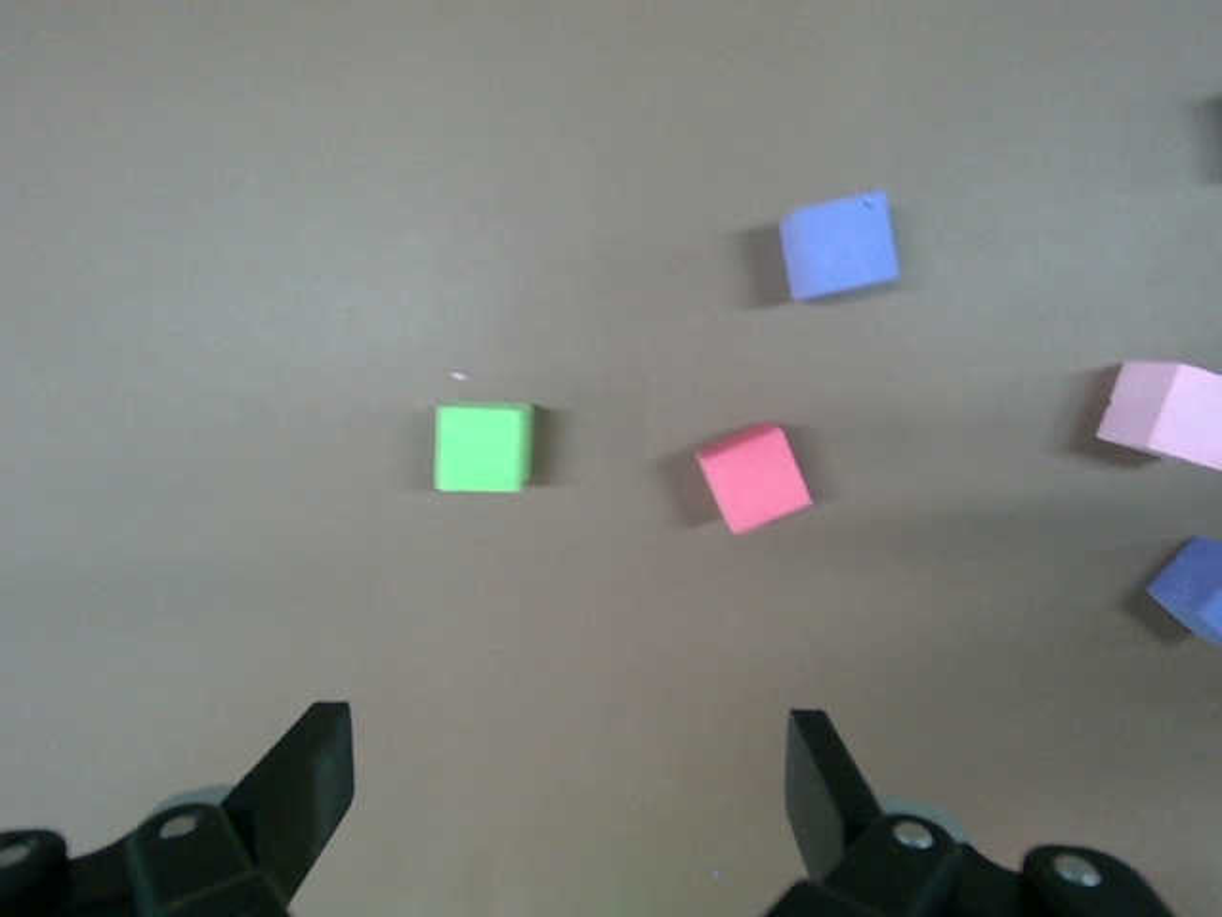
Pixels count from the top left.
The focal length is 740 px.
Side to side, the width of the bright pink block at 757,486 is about 6.1 cm.
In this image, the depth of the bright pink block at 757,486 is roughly 53.1 cm.
